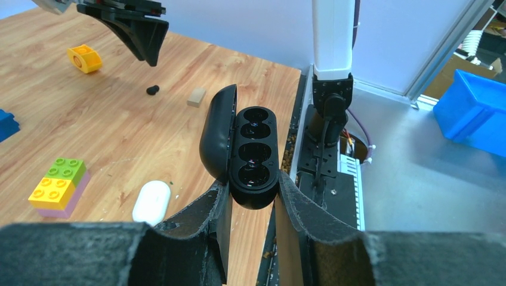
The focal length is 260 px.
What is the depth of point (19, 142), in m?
0.378
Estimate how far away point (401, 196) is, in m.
0.457
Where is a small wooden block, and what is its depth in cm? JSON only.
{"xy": [194, 100], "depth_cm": 50.6}
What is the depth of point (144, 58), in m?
0.426
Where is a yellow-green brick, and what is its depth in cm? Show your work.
Location: (67, 169)
Opposite edges: (63, 179), (69, 158)
Apparent span = sqrt((69 - 63)**2 + (179 - 158)**2) = 22 px
Physical span ~ 2.8 cm
Distance = focal length * physical span / apparent span = 260 * 2.8 / 22 = 33.1 cm
